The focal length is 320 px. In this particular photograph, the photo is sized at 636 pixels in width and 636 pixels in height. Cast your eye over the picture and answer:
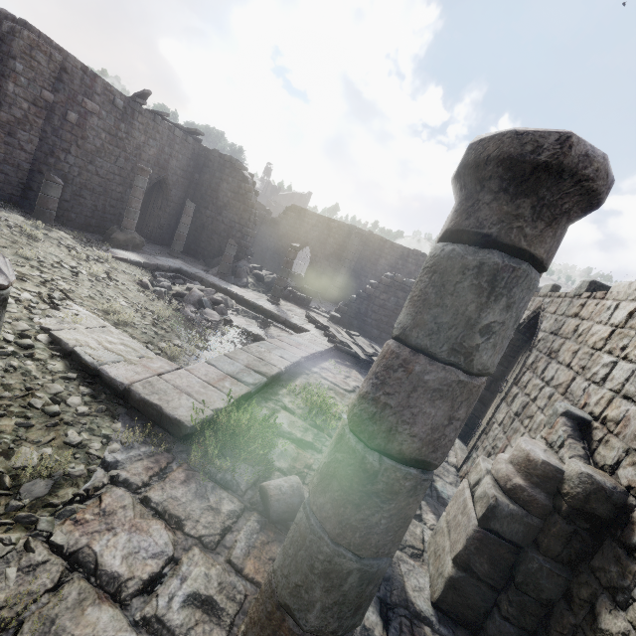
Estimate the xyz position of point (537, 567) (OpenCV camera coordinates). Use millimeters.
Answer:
(2274, 2594, 3301)

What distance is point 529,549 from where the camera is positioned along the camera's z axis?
135 inches

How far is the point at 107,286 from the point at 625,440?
10.7 meters

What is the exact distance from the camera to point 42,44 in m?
11.7

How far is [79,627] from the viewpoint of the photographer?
243 cm

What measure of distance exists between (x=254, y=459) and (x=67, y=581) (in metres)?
2.58

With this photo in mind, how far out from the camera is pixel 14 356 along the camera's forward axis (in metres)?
4.60

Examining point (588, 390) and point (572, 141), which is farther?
point (588, 390)

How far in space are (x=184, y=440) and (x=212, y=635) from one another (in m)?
2.38

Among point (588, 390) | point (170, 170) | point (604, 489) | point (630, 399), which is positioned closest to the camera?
point (604, 489)

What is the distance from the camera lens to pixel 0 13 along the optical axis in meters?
11.9

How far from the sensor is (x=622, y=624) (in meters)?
2.58

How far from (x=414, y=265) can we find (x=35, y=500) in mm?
26544

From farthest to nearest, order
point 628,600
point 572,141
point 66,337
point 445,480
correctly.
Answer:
point 445,480 > point 66,337 > point 628,600 > point 572,141

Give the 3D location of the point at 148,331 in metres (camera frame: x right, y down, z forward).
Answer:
(-4.04, 0.32, 7.58)

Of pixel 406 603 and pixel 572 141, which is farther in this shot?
pixel 406 603

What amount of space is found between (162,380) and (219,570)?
121 inches

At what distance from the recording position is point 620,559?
285cm

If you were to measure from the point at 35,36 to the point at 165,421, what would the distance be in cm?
1562

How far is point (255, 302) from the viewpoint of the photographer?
13930 millimetres

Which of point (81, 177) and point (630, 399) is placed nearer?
point (630, 399)

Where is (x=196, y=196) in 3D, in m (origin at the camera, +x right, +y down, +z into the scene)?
(-8.16, -8.16, 21.33)

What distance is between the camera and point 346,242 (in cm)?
2817
